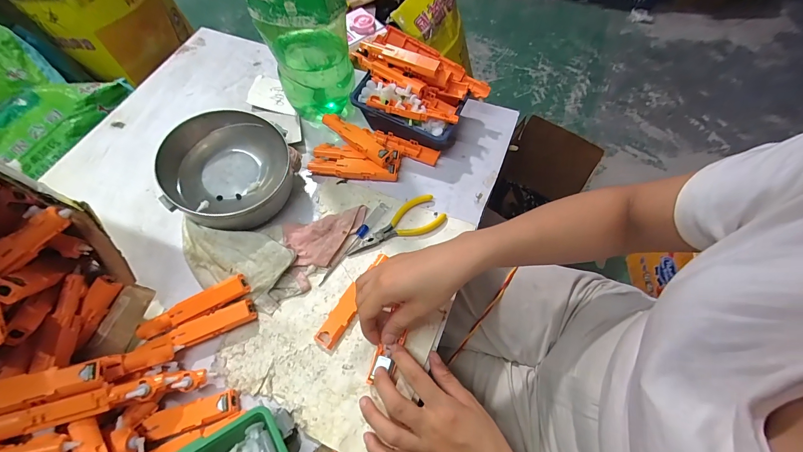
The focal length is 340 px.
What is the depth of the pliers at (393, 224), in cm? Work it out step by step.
Edges: (352, 248), (431, 200)
Physical size parallel to the image plane ≈ 11.7 cm
Apparent size = sqrt((431 - 352)^2 + (248 - 200)^2) = 92 px
Depth = focal length * physical size / apparent size = 340 * 11.7 / 92 = 43.2 cm
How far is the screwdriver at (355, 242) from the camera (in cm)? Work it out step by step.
Edges: (385, 204), (318, 284)
Physical size parallel to the image plane ≈ 13.1 cm
Apparent size = sqrt((385 - 318)^2 + (284 - 204)^2) = 104 px
Depth = focal length * physical size / apparent size = 340 * 13.1 / 104 = 42.8 cm
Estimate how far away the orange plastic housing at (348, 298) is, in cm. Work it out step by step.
Edges: (381, 254), (322, 347)
Physical size parallel to the image plane ≈ 12.3 cm
Apparent size = sqrt((381 - 322)^2 + (347 - 254)^2) = 110 px
Depth = focal length * physical size / apparent size = 340 * 12.3 / 110 = 38.0 cm
